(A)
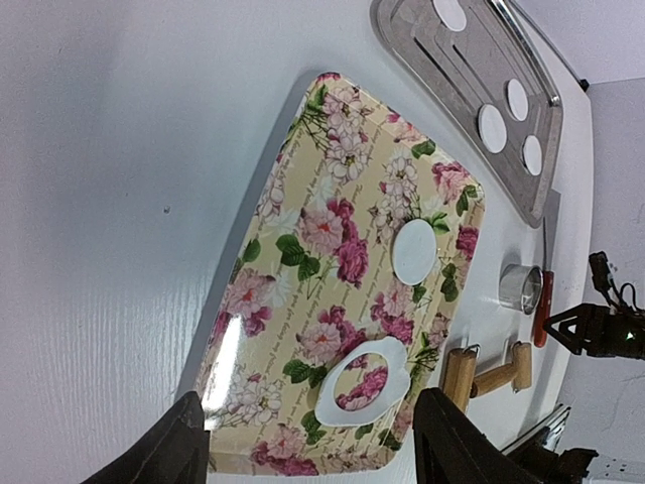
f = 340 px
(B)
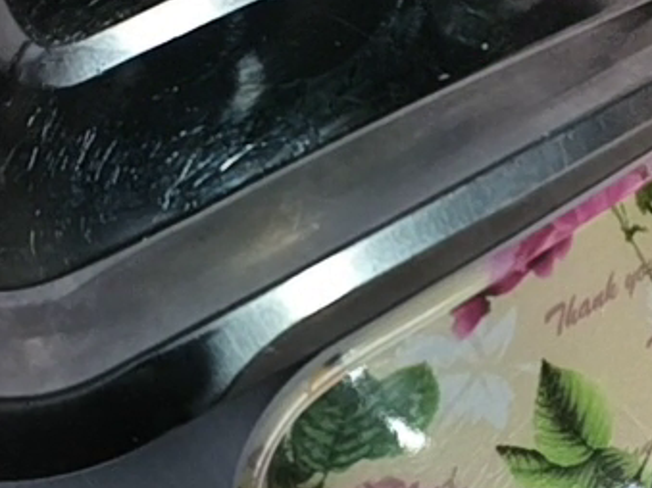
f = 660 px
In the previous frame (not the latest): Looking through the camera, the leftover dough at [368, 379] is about 27 centimetres away.
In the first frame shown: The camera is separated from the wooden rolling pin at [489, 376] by 34 centimetres.
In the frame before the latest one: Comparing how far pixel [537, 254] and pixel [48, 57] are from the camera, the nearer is pixel [48, 57].
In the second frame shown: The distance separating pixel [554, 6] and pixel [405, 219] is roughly 4 centimetres.
